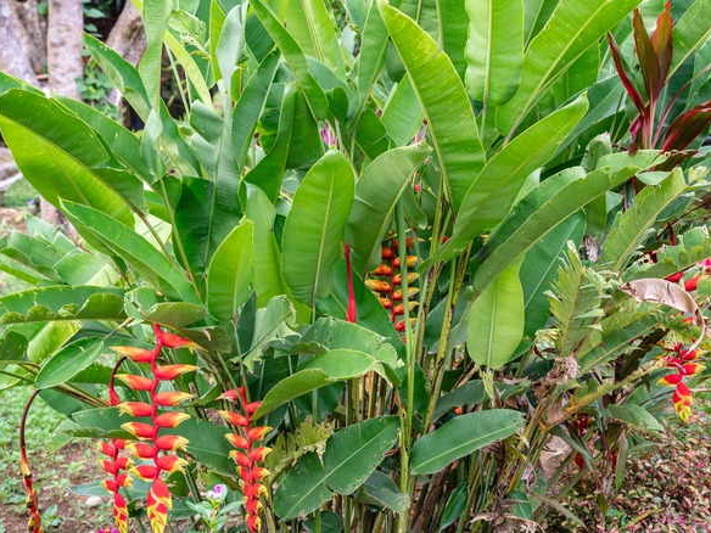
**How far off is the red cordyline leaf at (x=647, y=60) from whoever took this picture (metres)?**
2.86

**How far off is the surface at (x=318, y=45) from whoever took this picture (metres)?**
2.86

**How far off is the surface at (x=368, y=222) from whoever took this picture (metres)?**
2.70

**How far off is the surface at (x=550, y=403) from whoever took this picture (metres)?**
2.93

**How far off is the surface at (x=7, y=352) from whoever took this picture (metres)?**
2.58

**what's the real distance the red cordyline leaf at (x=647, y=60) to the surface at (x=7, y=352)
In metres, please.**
1.59

